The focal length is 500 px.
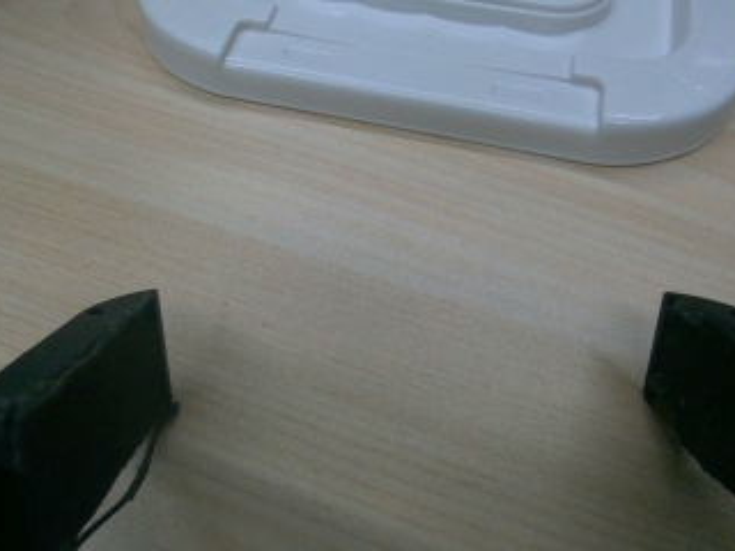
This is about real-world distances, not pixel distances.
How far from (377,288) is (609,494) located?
5.8cm

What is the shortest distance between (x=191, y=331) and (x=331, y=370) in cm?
3.0

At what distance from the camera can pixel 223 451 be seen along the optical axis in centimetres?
9.3

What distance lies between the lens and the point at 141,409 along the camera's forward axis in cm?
7.3

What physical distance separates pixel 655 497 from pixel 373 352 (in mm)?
57

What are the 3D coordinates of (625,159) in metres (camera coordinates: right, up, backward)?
(0.063, 0.028, -0.122)

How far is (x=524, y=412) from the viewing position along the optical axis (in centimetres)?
9.6

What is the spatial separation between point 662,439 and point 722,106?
0.264ft

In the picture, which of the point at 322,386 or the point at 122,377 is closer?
the point at 122,377

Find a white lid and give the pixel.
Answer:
[474,56]

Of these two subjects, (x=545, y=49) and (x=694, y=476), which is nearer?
(x=694, y=476)

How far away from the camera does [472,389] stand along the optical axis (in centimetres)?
9.8

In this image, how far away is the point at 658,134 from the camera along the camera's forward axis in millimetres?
117

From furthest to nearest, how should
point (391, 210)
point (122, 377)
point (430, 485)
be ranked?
point (391, 210), point (430, 485), point (122, 377)

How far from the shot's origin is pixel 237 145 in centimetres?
12.6

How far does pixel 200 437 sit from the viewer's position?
9.4 centimetres

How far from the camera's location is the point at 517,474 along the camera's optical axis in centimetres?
9.1

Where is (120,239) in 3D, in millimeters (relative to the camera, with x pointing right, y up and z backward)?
(-57, 8, -113)
